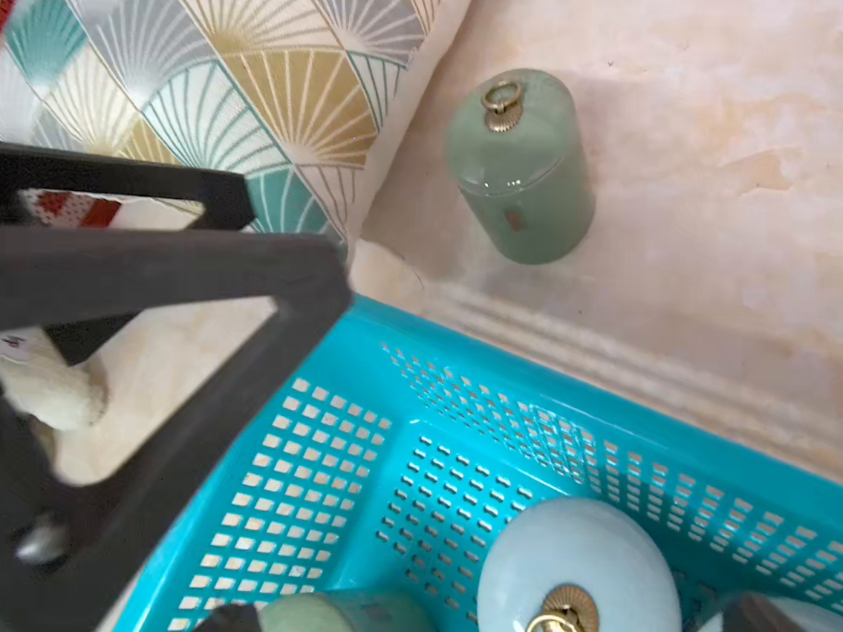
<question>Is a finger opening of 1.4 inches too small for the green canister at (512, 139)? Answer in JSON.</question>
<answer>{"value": true}</answer>
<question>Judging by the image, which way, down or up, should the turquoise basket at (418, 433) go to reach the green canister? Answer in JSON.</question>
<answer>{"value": "up"}</answer>
